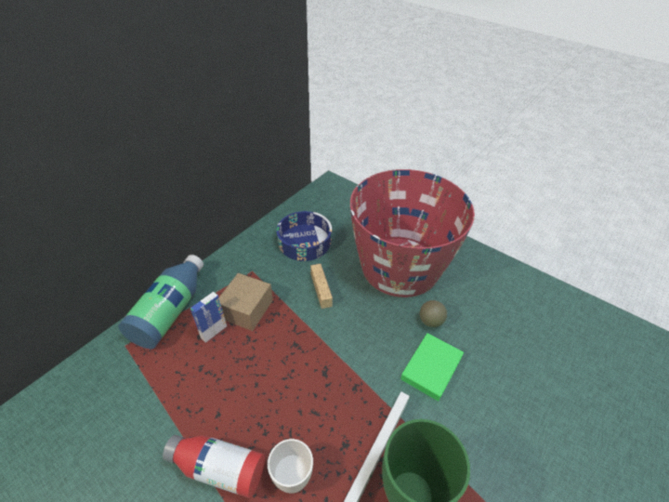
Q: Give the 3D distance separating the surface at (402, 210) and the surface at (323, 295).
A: Approx. 0.224 m.
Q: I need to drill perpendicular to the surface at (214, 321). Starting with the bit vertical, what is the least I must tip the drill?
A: Approx. 90 deg.
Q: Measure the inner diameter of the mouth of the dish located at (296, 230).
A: Approx. 0.095 m.
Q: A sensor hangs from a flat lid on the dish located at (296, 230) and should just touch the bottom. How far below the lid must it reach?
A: Approx. 0.031 m.
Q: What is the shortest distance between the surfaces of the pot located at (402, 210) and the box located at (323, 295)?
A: Approx. 0.066 m.
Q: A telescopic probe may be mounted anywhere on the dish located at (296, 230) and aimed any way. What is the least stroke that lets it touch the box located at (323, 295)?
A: Approx. 0.032 m.
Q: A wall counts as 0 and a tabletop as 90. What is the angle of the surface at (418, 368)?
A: Approx. 90 deg.
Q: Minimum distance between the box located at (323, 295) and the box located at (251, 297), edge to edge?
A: Approx. 0.075 m.
